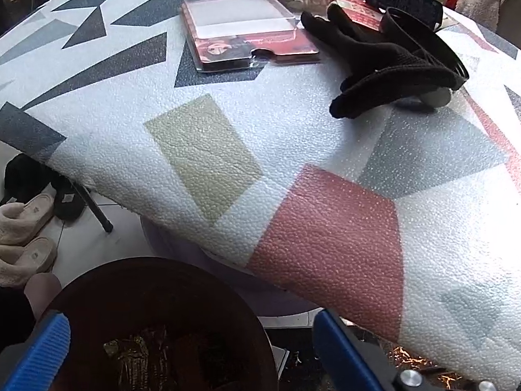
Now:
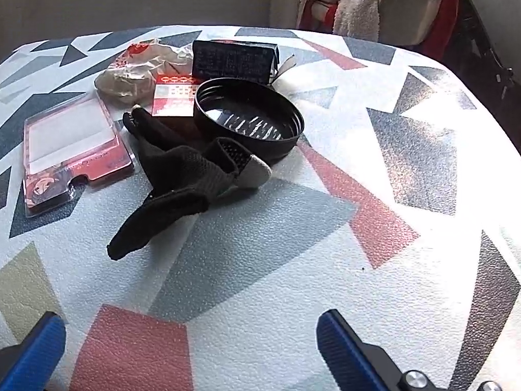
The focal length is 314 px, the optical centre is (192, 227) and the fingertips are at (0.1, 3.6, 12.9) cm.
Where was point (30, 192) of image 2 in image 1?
[202, 51]
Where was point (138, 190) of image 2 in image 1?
[330, 76]
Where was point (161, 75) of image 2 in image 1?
out of view
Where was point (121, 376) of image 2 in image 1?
[329, 241]
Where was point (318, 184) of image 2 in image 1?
[479, 125]
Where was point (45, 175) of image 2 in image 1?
[218, 41]
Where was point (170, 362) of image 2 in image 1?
[382, 234]
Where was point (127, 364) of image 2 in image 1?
[337, 228]
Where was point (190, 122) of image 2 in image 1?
[378, 35]
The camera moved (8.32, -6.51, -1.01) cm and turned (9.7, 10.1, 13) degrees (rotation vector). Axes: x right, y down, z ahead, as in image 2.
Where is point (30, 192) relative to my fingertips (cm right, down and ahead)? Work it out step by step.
Same point in image 1: (202, 51)
Lens distortion: too large to triangulate
Depth ≈ 25.1 cm
Right of the camera ≈ -14.3 cm
Down from the camera ≈ -3.1 cm
Offset = (right, down, depth) − fingertips = (-14.3, -3.1, 25.1) − (0.1, 3.6, 12.9) = (-14.4, -6.7, 12.2) cm
If I closed now, would that point be between the fingertips? no
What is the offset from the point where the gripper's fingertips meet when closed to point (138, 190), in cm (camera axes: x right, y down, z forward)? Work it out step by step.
Same point in image 1: (330, 76)
Lens distortion: too large to triangulate
Depth ≈ 24.4 cm
Right of the camera = (x − centre x) × depth / focal length = (138 − 192) × 24.4 / 314 = -4.2 cm
Down from the camera = (y − centre y) × depth / focal length = (190 − 227) × 24.4 / 314 = -2.9 cm
Offset = (right, down, depth) − fingertips = (-4.2, -2.9, 24.4) − (0.1, 3.6, 12.9) = (-4.3, -6.5, 11.5) cm
If I closed now, would that point be between the fingertips? no
